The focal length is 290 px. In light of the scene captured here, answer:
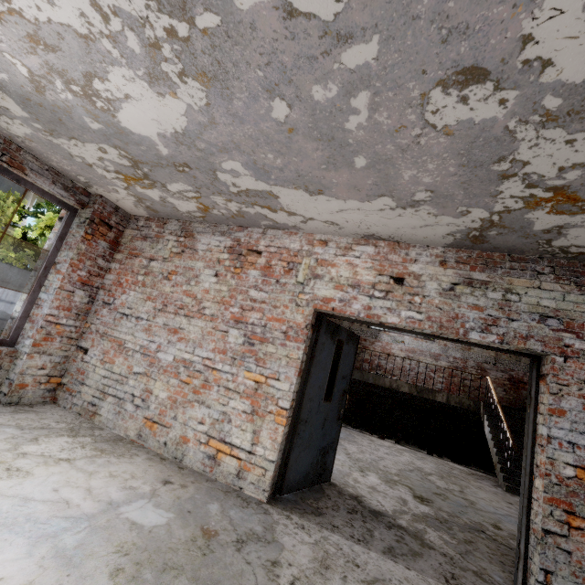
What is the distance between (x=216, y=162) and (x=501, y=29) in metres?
2.36

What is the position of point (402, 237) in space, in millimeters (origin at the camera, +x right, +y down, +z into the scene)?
(1291, -648, 3428)

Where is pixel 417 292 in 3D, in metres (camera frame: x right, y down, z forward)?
(1.42, 0.01, 3.34)

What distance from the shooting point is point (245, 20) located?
1604 mm

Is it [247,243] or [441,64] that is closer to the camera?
[441,64]

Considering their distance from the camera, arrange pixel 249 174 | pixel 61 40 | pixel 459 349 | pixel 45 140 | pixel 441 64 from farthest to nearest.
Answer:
1. pixel 459 349
2. pixel 45 140
3. pixel 249 174
4. pixel 61 40
5. pixel 441 64

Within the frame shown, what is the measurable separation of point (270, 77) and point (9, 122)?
3.31m

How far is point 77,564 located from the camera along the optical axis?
70.8 inches

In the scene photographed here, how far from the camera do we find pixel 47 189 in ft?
13.4

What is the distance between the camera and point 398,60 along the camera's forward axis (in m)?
1.60

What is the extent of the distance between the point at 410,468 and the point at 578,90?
6.77 meters

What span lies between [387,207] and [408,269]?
879 millimetres

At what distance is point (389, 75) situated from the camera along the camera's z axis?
1687mm

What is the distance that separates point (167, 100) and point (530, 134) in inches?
101

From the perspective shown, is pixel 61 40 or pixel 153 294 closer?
pixel 61 40

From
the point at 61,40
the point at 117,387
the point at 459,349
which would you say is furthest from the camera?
the point at 459,349

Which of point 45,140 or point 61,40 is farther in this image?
point 45,140

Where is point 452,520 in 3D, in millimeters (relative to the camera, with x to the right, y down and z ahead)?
(2209, 3140, 4027)

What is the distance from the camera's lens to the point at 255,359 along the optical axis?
3.66 m

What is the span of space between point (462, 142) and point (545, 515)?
3.14 m

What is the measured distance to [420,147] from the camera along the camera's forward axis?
6.96 feet

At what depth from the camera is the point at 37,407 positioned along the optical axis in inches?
162

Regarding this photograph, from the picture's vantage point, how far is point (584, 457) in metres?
2.54
